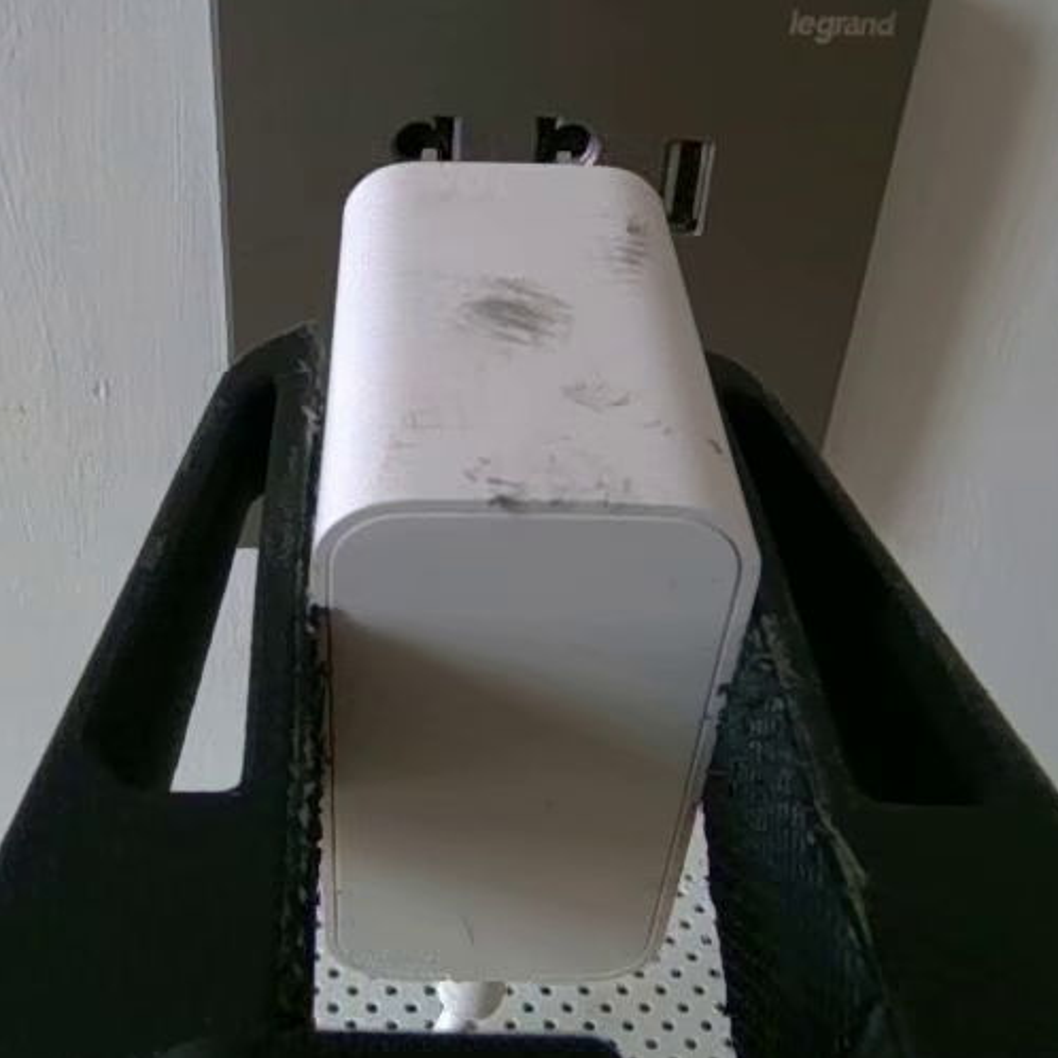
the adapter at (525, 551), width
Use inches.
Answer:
About 1.2 inches, judging by the image.
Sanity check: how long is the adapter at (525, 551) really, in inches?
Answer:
That's around 2.8 inches.
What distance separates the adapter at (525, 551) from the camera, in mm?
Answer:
90 millimetres.
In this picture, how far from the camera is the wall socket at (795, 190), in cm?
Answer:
Approximately 17.5 centimetres.
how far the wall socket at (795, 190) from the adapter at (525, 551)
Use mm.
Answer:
They're about 104 millimetres apart.
